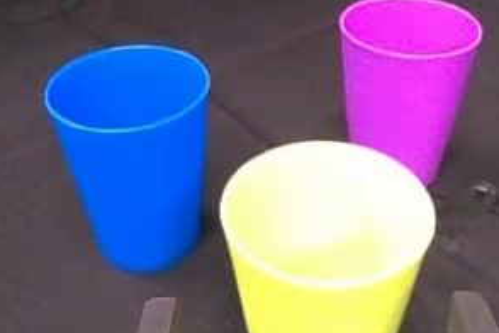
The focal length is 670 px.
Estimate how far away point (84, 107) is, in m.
0.28
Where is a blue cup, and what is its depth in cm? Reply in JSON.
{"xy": [131, 153], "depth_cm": 24.0}
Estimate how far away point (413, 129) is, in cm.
30.1
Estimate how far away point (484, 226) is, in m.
0.31
